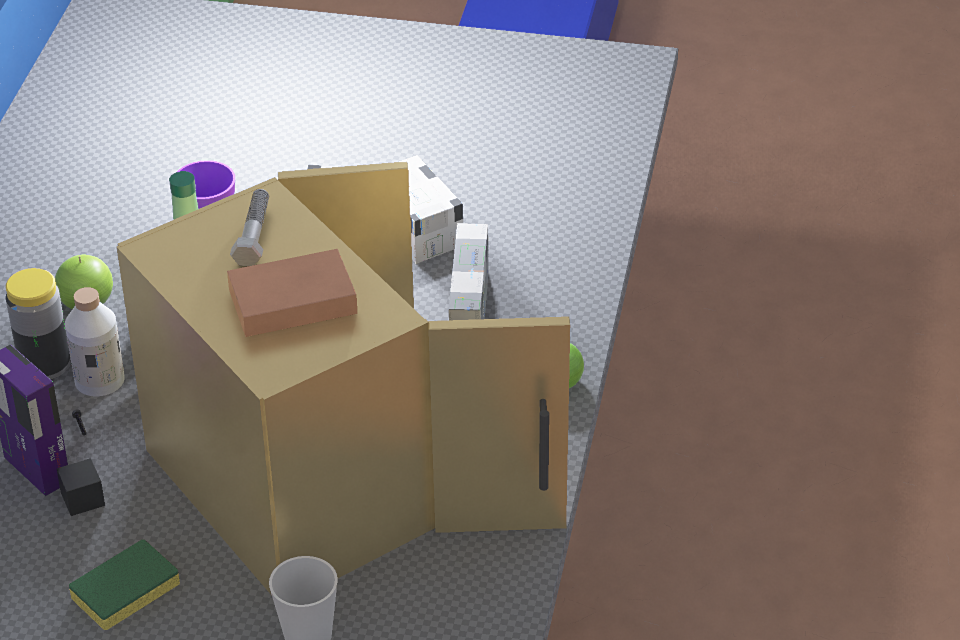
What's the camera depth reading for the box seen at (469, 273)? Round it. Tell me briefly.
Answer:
From where the picture was taken, the box seen at (469, 273) is about 3.0 meters away.
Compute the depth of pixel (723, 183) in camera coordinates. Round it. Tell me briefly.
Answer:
The range from the camera to pixel (723, 183) is 4.3 meters.
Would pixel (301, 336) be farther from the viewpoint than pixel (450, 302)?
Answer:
nope
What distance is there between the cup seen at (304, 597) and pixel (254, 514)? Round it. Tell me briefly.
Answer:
Straight-line distance, the cup seen at (304, 597) to pixel (254, 514): 0.1 meters.
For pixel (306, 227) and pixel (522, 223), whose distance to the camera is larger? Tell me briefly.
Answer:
Comparing how far pixel (306, 227) and pixel (522, 223) are from the camera, the farther is pixel (522, 223).
